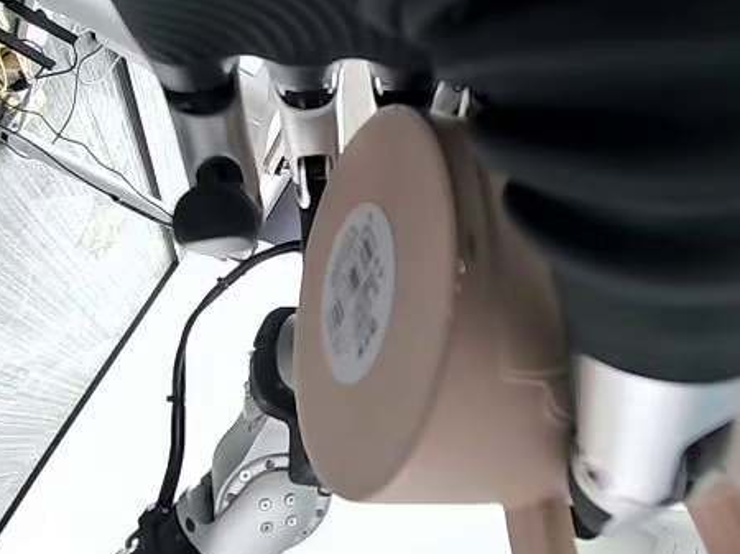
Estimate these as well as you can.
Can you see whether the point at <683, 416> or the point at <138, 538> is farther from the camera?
The farther one is the point at <138, 538>.
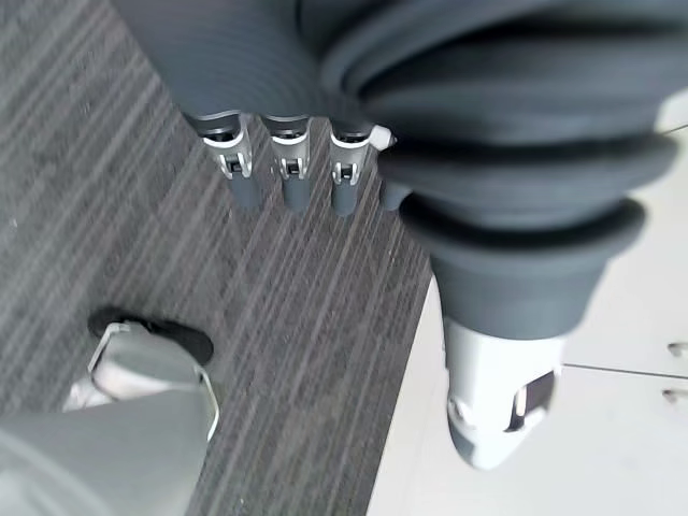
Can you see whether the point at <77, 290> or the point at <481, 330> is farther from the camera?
The farther one is the point at <77, 290>.
